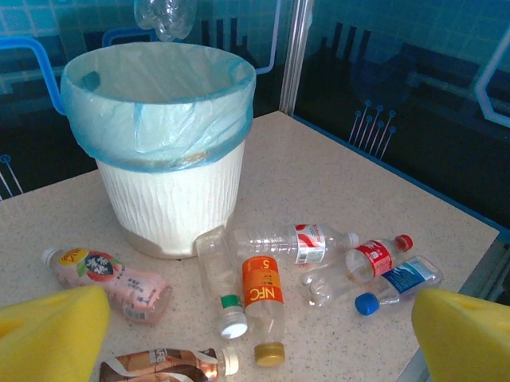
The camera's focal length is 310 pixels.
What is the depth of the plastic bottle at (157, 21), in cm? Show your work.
Actual size ≈ 13.2 cm
Edges: (135, 21), (194, 21)
Size in pixels = 194 − 135 = 59 px
Depth = focal length × actual size ÷ size in pixels = 310 × 13.2 ÷ 59 = 69.4 cm
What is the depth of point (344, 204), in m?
0.704
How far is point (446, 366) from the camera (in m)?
0.077
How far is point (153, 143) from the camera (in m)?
0.362
